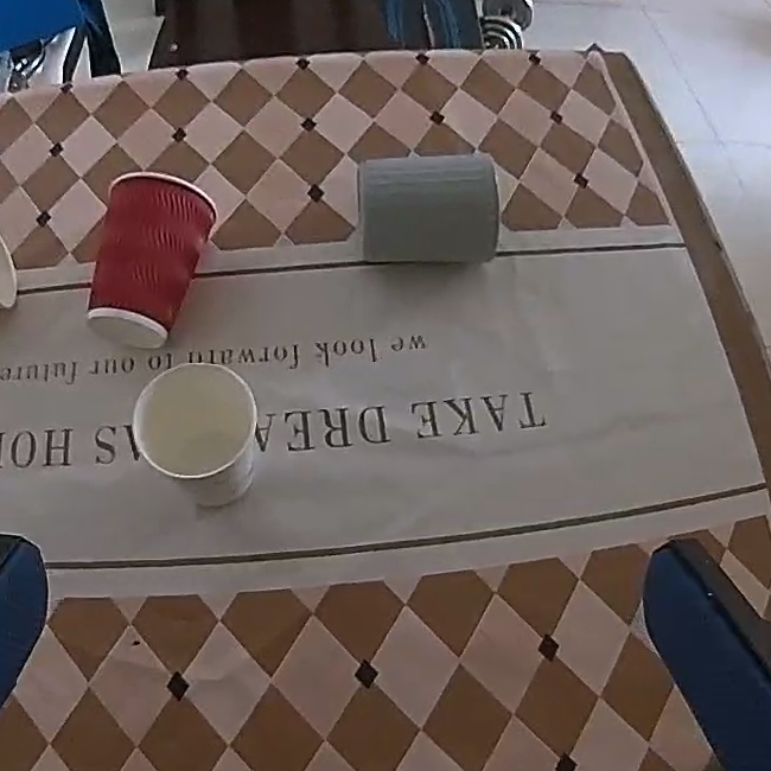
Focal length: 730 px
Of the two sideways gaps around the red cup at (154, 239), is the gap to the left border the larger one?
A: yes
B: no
B
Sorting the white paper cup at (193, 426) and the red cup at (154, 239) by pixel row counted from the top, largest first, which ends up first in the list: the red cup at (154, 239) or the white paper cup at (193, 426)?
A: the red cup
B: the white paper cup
B
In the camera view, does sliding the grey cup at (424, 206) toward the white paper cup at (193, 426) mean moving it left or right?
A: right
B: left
B
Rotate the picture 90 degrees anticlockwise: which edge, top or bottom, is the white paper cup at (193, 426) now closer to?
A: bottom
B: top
A
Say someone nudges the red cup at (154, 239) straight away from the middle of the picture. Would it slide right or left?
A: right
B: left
B
